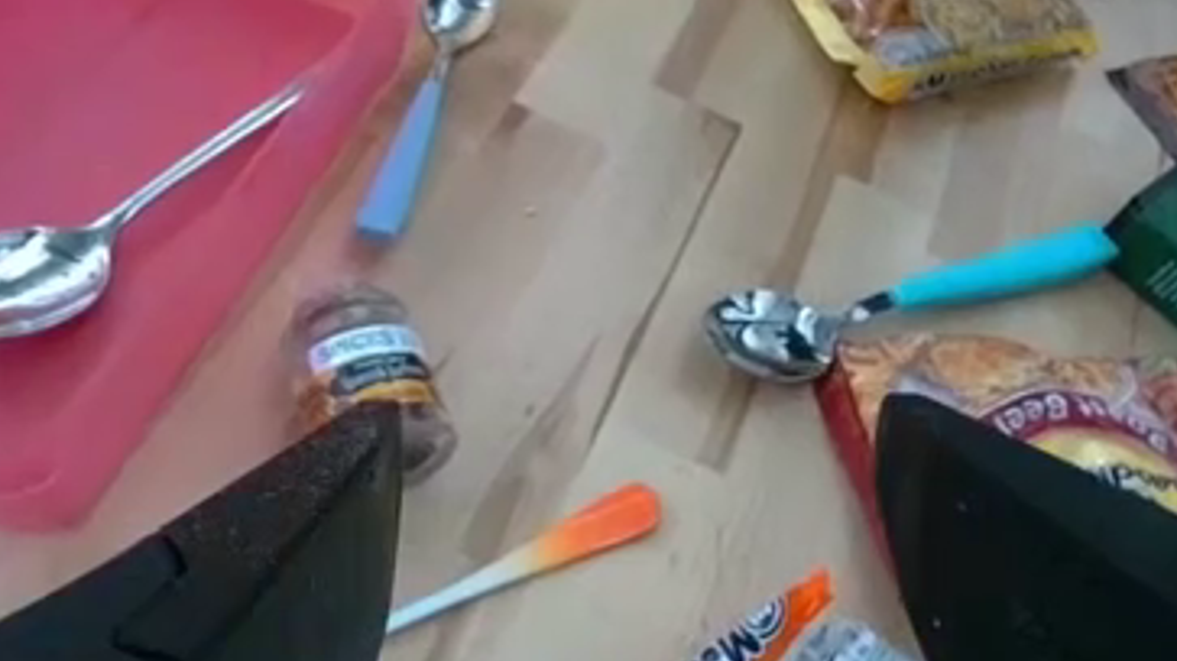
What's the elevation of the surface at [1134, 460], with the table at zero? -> ~4.5 cm
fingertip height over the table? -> ~21.0 cm
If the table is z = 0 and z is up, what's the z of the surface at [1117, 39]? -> ~0.0 cm
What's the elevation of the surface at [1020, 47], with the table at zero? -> ~2.7 cm
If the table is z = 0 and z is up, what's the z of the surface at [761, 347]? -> ~1.9 cm
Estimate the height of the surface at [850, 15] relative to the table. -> ~2.4 cm
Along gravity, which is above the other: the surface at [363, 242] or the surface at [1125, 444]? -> the surface at [1125, 444]
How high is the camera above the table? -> ~30.7 cm
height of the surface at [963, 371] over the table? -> ~2.9 cm
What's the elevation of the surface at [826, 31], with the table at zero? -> ~1.5 cm
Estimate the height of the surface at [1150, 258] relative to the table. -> ~1.7 cm
